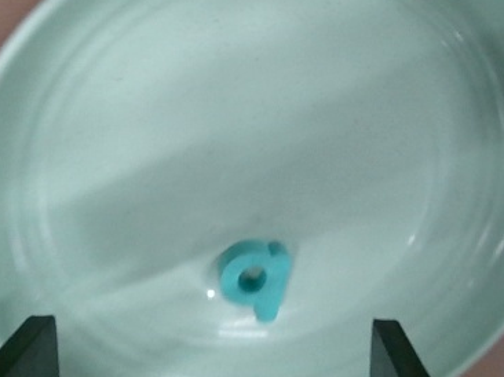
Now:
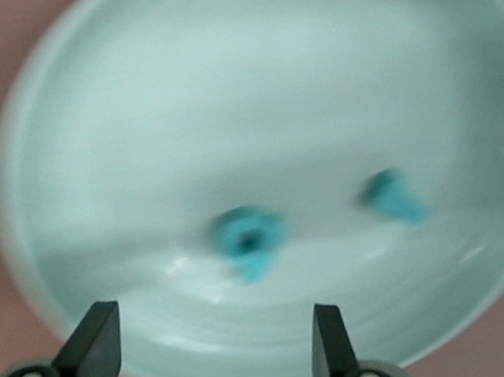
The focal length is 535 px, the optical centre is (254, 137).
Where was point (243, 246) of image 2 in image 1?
[246, 285]
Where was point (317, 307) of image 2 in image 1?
on the gripper
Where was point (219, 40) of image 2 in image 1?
[174, 64]
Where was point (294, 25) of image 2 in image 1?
[254, 32]
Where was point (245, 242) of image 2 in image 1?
[249, 280]
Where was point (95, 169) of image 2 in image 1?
[65, 231]
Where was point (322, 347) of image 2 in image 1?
on the gripper
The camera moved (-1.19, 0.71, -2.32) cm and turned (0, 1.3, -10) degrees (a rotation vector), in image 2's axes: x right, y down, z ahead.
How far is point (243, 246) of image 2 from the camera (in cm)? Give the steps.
Match in image 1: (246, 285)
Lens distortion: small
With the camera's turn undone = (246, 285) rotated by (0, -1.3, 10) degrees = (208, 280)
Shift in x = 208 − 243 = -35 px
Pixels from centre = 208 − 254 = -46 px
Depth = (focal length × move right − pixels from centre × move ahead) ÷ shift = (535 × (-1.19) − (-46) × (-2.32)) ÷ (-35) = (-636.65 − 106.72) ÷ (-35) = -743.37 ÷ (-35) = 21.2 cm
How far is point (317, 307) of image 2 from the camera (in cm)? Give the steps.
Match in image 1: it moves with the camera, so can't triangulate
Depth ≈ 15.0 cm
